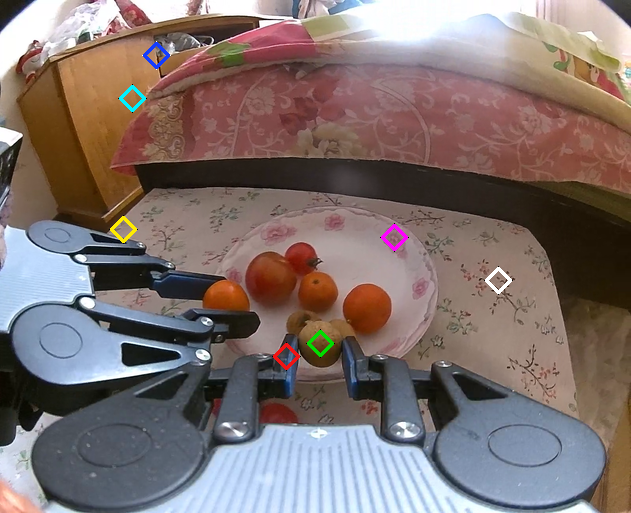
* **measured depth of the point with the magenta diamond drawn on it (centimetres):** 26.4
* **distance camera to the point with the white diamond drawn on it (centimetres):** 24.5
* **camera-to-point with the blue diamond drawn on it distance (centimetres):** 63.4
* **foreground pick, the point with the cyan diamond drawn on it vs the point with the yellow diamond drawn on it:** point with the yellow diamond drawn on it
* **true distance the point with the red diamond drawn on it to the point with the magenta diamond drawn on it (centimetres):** 18.8
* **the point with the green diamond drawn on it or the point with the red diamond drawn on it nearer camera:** point with the red diamond drawn on it
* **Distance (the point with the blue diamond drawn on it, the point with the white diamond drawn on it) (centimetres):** 105.8
